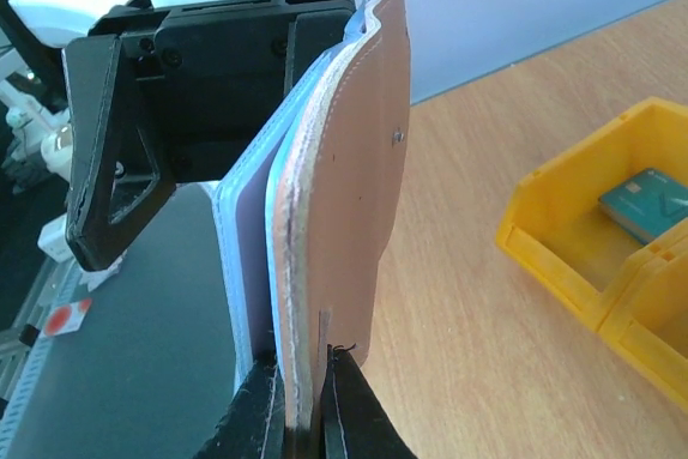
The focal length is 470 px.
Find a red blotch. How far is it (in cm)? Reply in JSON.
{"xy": [60, 315], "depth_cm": 73.3}
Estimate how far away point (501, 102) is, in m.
0.606
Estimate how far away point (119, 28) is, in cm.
17.3
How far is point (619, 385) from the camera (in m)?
0.343
